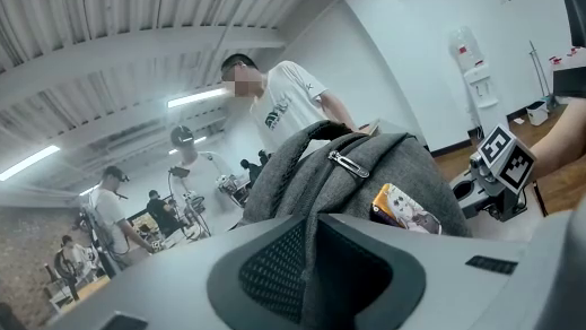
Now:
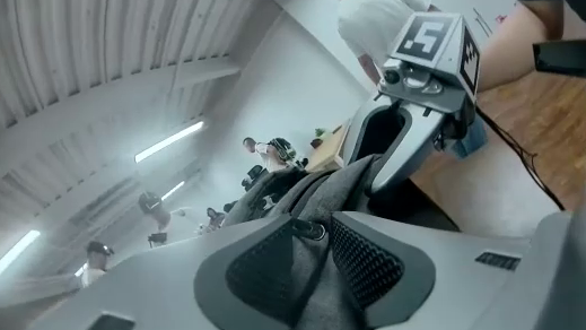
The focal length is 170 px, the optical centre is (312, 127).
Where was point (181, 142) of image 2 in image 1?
[213, 100]
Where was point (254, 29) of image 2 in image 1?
[308, 9]
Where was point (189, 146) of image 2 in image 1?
[219, 105]
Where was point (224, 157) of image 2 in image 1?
[247, 126]
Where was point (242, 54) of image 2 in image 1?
[290, 31]
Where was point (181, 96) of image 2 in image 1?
[223, 57]
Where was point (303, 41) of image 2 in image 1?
[353, 31]
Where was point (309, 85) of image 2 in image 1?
[349, 76]
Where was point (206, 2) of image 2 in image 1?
out of view
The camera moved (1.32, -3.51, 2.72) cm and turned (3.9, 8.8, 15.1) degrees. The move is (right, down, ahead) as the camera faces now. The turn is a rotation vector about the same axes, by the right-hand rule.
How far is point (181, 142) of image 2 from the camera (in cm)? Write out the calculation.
Same point in image 1: (213, 100)
Lens distortion: too large to triangulate
Depth ~ 356.4 cm
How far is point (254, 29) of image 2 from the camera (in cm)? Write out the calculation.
Same point in image 1: (308, 9)
Lens distortion: too large to triangulate
Depth ~ 253.1 cm
